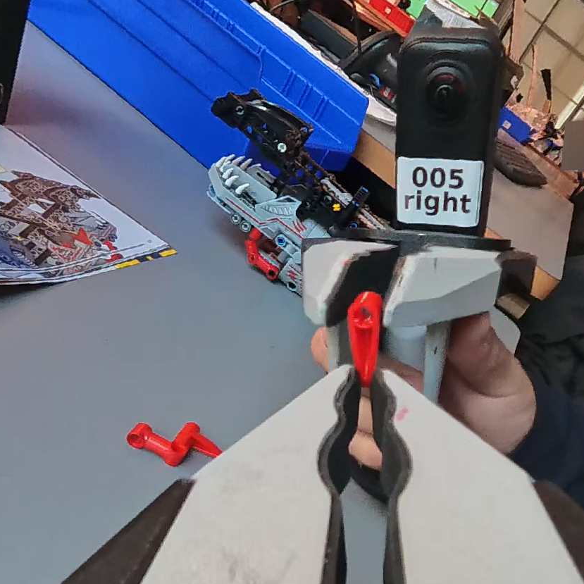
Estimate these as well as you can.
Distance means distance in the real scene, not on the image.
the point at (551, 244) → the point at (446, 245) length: 67.9 centimetres
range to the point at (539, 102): 513.8 centimetres
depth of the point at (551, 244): 82.8 centimetres
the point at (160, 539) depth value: 8.1 centimetres
